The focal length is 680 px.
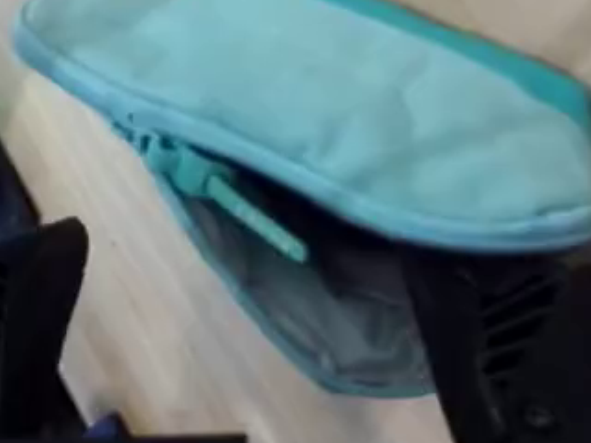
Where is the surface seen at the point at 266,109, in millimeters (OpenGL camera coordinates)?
(-9, 33, -197)

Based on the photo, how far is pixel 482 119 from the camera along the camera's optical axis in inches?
7.62

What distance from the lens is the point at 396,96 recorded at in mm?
197

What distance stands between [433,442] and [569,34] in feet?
0.55

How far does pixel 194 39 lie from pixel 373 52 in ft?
0.20

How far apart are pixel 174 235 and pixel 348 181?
0.20m

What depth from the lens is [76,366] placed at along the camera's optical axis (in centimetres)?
44.3

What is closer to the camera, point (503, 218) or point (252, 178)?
point (503, 218)

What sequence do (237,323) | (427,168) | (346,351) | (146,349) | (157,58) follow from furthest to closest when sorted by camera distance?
(146,349)
(237,323)
(157,58)
(346,351)
(427,168)

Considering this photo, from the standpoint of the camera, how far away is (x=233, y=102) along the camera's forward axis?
0.20 metres

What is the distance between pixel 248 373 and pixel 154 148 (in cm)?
16.9

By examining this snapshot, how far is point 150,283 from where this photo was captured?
1.242 ft

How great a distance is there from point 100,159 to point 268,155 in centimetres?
22.4

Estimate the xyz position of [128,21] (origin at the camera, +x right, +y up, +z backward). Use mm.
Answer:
(-62, 75, -244)

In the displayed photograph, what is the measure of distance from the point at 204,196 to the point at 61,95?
222mm

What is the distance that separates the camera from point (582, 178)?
19.3 centimetres

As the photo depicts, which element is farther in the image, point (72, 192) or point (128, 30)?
point (72, 192)

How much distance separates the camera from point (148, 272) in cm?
37.8

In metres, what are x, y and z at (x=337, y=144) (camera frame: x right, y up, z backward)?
(0.011, 0.021, -0.186)

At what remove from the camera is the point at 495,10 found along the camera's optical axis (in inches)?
9.26

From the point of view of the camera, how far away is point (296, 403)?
0.33m

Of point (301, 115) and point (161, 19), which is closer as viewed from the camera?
point (301, 115)

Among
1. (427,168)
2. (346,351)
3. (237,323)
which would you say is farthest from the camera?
(237,323)
